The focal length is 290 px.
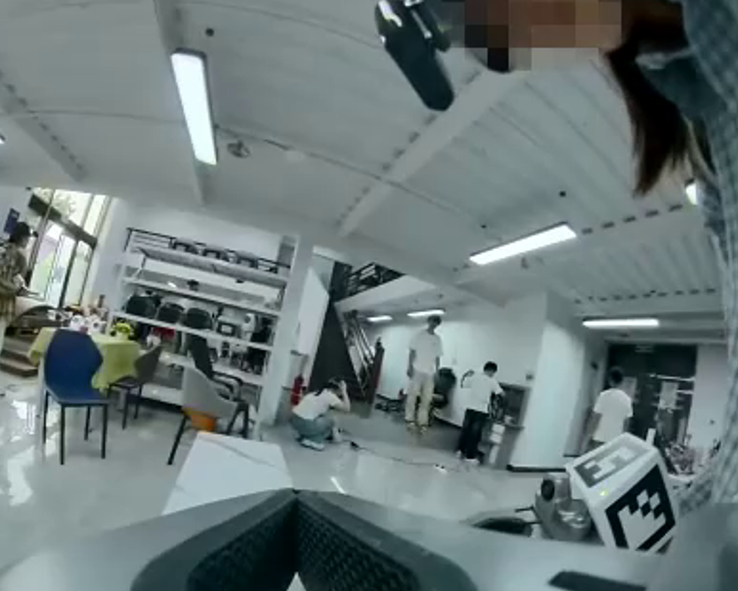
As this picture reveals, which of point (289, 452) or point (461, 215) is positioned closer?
point (289, 452)

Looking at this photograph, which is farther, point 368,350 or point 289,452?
point 368,350

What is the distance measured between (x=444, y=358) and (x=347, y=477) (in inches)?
157.69

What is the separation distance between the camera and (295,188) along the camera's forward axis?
3.28 metres

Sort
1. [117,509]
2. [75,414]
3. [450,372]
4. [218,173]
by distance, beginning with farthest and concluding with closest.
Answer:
[450,372], [218,173], [75,414], [117,509]

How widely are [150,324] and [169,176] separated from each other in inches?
72.48

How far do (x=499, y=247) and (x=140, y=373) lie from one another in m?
3.50

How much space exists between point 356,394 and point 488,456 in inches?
111.54

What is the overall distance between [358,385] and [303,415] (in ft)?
10.07

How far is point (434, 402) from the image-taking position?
5392 mm

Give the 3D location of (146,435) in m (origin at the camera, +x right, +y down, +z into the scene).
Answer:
(-1.838, 1.138, 1.748)

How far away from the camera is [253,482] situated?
0.97 meters

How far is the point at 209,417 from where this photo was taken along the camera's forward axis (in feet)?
4.70

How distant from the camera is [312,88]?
75.81 inches

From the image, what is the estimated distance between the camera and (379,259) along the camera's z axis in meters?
4.30

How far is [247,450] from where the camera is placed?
129.0cm

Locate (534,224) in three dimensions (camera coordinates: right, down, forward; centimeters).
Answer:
(177.1, -78.4, 308.8)

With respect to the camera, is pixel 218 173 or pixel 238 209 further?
pixel 238 209

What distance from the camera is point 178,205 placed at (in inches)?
129.16

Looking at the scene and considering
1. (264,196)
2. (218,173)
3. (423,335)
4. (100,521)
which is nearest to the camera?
(100,521)

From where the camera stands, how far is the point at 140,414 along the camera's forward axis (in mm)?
2142

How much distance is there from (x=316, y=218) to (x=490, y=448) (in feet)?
13.50

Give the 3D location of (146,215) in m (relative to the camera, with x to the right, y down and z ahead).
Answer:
(-4.066, -1.743, 4.462)
